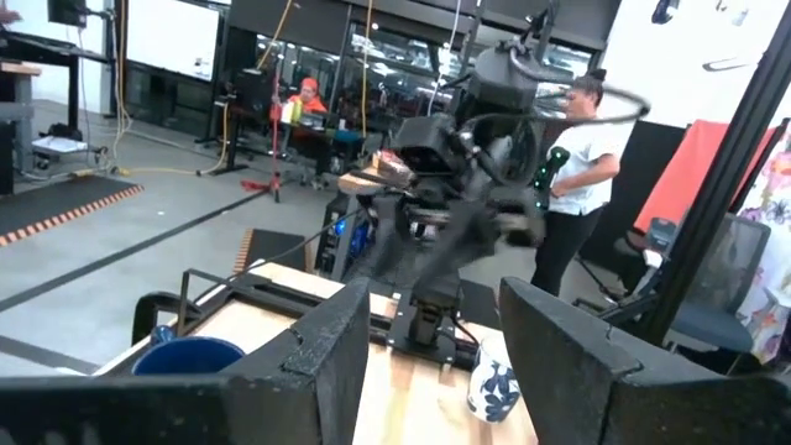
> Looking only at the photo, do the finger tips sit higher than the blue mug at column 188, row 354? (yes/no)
Yes.
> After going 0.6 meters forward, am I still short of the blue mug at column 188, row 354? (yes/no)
No.
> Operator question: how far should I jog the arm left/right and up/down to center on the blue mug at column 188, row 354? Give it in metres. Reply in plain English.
Lining the jaws up with the blue mug at column 188, row 354 requires a translation of 0.244 meters to the left and 0.227 meters down.
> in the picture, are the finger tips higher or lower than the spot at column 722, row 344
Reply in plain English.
The finger tips are higher in the picture.
